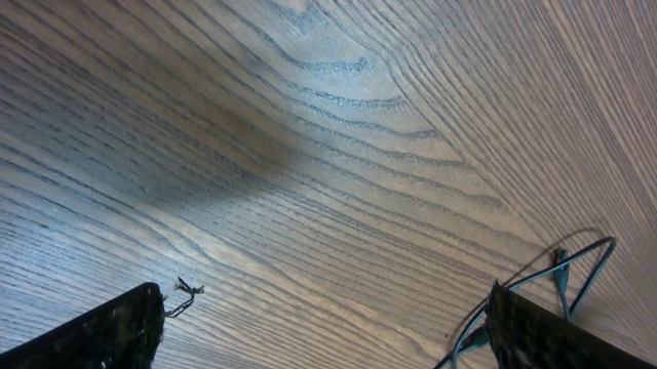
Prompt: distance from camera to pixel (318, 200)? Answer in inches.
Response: That's 7.5 in.

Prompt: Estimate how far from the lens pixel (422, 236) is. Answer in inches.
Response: Maybe 9.0 in.

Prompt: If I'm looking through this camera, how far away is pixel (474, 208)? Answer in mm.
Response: About 232 mm from the camera.

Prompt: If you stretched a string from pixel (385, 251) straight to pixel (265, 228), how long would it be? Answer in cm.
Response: They're about 8.3 cm apart.

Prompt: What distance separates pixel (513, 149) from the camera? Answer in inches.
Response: 8.7 in from the camera.

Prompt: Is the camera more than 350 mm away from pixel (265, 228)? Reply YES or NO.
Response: NO

